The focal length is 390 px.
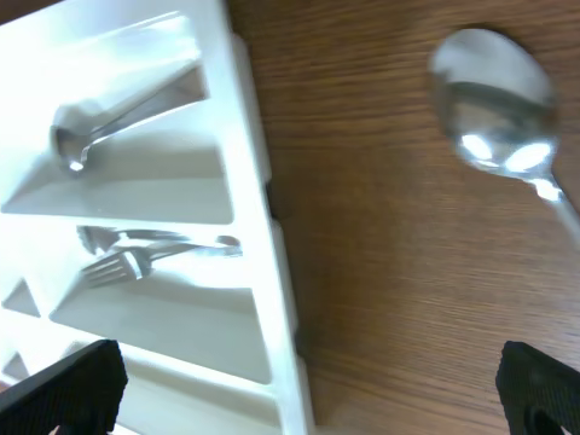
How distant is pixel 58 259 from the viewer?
0.36 metres

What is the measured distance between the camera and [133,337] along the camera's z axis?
302 mm

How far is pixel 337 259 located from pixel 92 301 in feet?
0.80

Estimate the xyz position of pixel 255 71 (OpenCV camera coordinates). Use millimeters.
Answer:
(-18, -79, 214)

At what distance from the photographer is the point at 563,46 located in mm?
143

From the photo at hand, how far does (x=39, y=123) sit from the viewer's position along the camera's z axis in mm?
320

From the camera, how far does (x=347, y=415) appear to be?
0.910 feet

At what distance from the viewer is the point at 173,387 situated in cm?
37.5

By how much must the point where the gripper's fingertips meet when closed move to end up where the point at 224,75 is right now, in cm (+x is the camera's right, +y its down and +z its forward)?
(-3.2, -9.4, 7.1)

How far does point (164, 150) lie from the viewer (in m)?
0.26

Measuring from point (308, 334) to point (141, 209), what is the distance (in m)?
0.14

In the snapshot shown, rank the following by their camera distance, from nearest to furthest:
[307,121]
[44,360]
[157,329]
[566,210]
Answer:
[566,210], [307,121], [157,329], [44,360]

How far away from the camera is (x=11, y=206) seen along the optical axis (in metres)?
0.32

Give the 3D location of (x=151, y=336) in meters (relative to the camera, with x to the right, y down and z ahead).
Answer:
(-0.103, 0.089, 0.297)

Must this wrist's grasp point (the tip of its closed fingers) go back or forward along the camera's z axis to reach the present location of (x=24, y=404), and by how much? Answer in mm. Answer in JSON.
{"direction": "back", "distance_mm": 29}

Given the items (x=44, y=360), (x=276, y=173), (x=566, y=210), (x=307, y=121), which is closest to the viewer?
(x=566, y=210)

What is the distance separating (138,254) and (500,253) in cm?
26.3

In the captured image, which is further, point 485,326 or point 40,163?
point 40,163

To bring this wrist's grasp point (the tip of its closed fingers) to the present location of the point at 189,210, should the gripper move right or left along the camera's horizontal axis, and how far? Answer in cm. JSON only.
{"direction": "left", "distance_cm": 6.1}

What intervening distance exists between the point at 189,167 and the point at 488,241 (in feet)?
0.60

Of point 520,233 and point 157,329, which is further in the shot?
point 157,329

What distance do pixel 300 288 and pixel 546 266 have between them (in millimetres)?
140

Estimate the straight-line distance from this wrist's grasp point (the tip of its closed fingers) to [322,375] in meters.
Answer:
0.20

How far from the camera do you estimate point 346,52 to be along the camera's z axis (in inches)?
7.32

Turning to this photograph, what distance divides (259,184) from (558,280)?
14.5 centimetres

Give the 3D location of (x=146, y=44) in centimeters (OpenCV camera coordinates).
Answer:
(-8.0, -9.8, 22.3)

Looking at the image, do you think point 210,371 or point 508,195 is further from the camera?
point 210,371
